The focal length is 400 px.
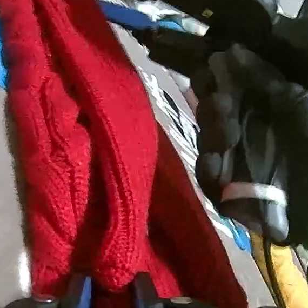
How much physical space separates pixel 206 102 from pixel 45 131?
0.312ft

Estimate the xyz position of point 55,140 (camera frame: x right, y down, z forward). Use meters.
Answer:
(-0.045, -0.007, 0.181)

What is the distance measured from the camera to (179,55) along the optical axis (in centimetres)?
27.6

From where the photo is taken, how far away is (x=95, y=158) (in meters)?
0.18

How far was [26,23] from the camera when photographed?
0.24 m

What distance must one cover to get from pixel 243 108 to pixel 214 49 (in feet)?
0.18

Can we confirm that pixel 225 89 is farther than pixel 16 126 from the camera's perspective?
Yes

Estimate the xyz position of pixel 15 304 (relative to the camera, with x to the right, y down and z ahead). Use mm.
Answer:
(-36, 40, 96)

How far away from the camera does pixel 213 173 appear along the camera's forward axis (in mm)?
224

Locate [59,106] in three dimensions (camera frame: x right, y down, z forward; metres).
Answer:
(-0.047, -0.024, 0.196)

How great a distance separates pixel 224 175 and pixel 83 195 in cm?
8.7

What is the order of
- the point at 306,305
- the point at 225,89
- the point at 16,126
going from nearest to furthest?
1. the point at 16,126
2. the point at 225,89
3. the point at 306,305

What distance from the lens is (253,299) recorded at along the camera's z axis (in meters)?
0.51

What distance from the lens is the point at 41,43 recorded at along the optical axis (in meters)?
0.23

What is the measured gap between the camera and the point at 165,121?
0.60 metres

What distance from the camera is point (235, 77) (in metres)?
0.23

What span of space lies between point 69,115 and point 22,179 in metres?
0.04

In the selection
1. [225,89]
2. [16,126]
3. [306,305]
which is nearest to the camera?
[16,126]

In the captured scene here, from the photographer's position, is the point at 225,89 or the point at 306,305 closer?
the point at 225,89

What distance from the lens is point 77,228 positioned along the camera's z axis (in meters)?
0.17

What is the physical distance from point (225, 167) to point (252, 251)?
51.9 cm

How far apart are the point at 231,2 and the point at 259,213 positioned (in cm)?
12.7
